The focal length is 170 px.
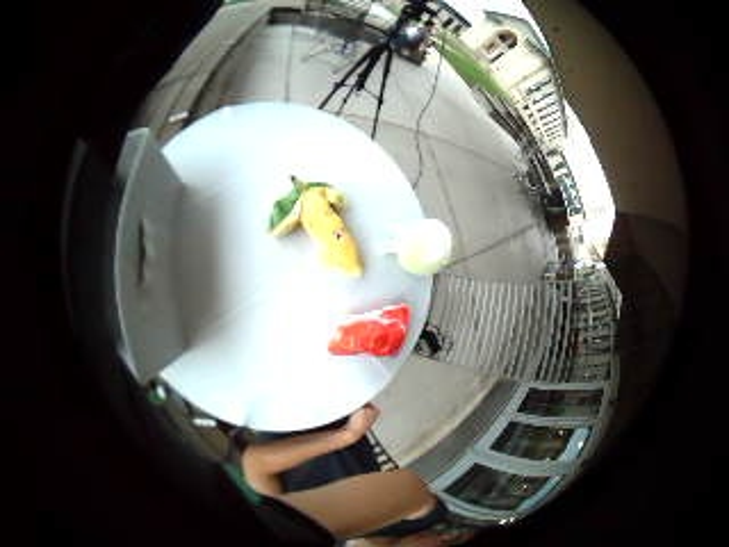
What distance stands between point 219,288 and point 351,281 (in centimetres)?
25.5

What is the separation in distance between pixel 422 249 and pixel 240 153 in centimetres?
42.7

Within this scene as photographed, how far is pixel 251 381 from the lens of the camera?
0.238 meters

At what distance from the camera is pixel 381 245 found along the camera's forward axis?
38.5cm

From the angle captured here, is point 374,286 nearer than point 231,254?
No

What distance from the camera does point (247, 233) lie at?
27.0cm

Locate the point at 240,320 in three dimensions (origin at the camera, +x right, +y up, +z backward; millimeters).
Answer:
(-231, -102, -251)

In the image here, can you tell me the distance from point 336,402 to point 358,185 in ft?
1.585

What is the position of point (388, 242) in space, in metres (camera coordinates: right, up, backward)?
(0.041, 0.047, -0.386)

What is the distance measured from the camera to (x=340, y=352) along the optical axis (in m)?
0.287

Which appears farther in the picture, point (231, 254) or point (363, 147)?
point (363, 147)

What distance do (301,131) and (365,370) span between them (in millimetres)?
556

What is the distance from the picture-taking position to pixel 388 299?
0.380 metres

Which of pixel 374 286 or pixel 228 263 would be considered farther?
pixel 374 286

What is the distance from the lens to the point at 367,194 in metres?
0.382

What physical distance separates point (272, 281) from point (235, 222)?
5.19 inches

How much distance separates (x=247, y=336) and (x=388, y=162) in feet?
1.656

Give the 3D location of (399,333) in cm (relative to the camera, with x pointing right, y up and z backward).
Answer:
(5.8, -13.9, -32.0)

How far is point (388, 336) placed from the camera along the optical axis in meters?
0.308

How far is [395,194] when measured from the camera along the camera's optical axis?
415 millimetres

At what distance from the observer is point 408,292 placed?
1.334 feet
